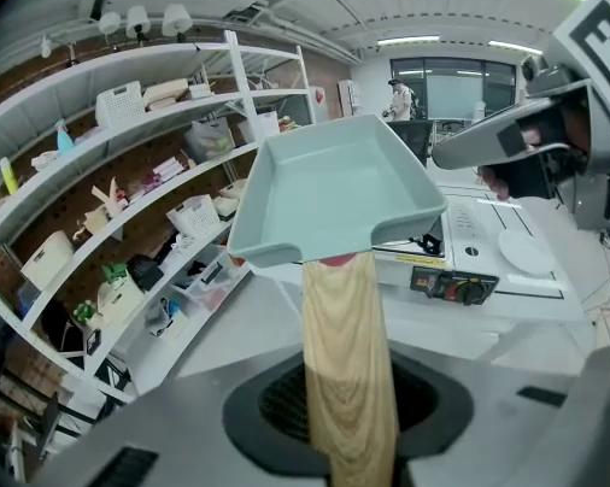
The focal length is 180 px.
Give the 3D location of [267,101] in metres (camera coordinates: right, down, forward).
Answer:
(-0.518, -1.710, 1.938)

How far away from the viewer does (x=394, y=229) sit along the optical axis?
0.12 meters

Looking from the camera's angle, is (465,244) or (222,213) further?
(222,213)

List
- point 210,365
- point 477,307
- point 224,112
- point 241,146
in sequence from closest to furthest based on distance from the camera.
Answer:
point 477,307, point 210,365, point 241,146, point 224,112

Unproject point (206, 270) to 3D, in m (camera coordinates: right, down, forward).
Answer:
(-0.666, 0.176, 1.186)

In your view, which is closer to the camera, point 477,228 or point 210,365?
point 477,228

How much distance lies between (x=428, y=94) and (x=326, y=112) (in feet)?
13.18

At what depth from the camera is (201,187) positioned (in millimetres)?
1783

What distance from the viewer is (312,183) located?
0.19m

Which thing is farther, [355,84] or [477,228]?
[355,84]

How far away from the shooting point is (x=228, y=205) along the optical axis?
1.38 meters

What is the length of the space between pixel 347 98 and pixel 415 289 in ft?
16.17

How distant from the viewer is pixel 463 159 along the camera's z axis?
0.11 m

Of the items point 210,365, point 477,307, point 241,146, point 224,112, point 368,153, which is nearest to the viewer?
point 368,153

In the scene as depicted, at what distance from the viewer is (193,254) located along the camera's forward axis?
46.56 inches

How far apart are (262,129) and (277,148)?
1.67 metres

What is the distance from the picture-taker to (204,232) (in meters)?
1.27

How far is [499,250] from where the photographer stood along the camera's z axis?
0.922 feet

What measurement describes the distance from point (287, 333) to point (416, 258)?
1.16 m

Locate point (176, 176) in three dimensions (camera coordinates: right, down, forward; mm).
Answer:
(-818, -418, 1039)

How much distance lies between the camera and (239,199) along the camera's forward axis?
1427 millimetres

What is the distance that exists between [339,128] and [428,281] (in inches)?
10.24

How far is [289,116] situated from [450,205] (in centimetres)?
257.0
